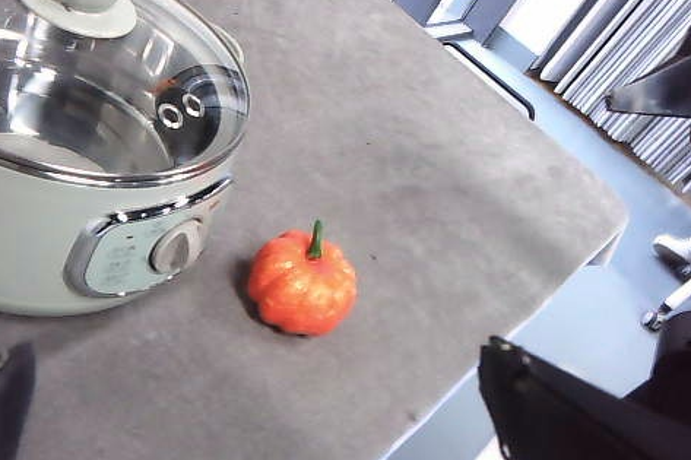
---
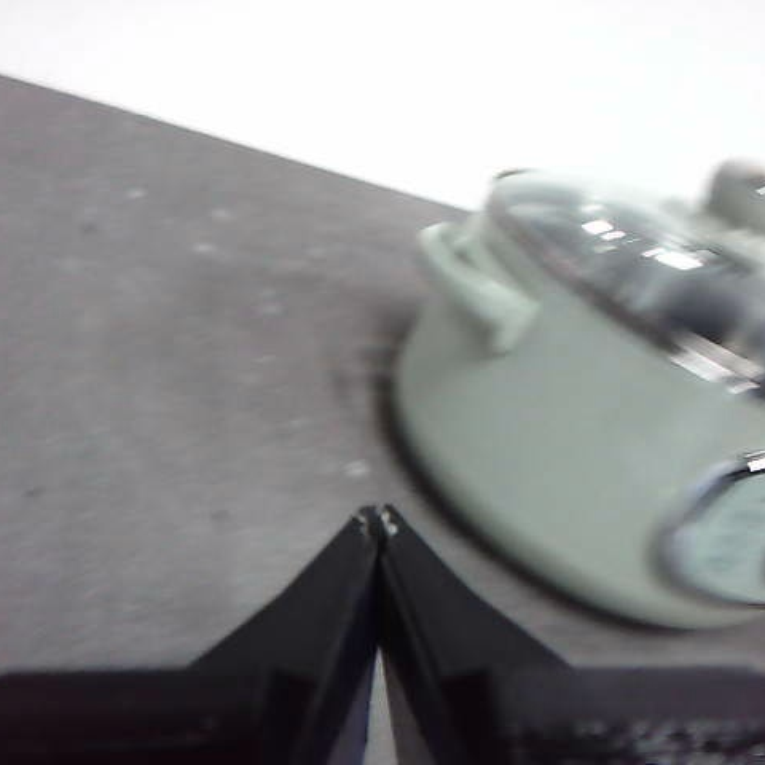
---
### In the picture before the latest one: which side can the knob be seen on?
left

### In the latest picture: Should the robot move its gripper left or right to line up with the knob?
right

